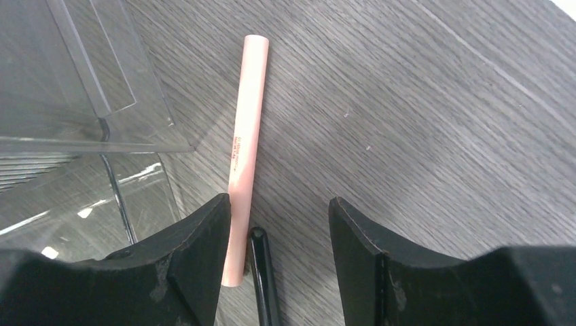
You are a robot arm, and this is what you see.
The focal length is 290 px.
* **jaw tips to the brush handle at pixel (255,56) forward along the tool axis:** 56 mm
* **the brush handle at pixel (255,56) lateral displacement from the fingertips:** left by 12 mm
